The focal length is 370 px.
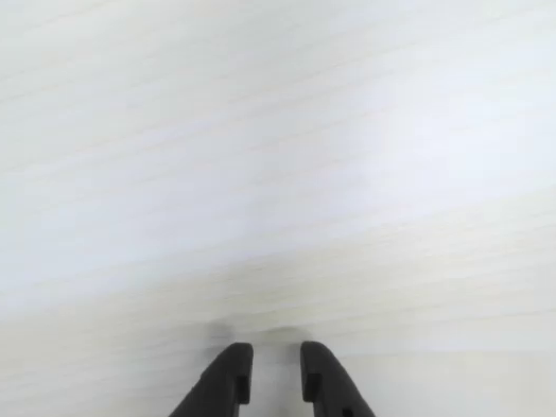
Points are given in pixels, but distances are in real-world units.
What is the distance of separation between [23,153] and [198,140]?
0.066 meters

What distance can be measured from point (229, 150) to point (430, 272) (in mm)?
75

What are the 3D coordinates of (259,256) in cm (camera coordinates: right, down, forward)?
(-0.6, 1.6, 12.2)

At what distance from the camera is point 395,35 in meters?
0.127

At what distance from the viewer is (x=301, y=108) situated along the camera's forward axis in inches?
4.95

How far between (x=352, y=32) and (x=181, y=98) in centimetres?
5.9

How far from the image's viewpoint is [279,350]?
4.69 inches

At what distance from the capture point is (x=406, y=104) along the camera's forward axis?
125mm

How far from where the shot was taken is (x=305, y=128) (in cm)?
12.5

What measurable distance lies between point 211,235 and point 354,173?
0.051m

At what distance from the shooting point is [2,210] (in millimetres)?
126

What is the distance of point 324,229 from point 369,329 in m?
0.035

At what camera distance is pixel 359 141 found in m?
0.124

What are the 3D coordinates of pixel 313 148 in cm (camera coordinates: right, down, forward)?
(1.1, -1.9, 12.4)

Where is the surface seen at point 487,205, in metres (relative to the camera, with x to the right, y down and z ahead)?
(0.062, 0.000, 0.120)

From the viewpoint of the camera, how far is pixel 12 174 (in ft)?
0.418

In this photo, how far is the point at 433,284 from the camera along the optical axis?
0.119m

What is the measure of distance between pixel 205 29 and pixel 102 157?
5.6cm
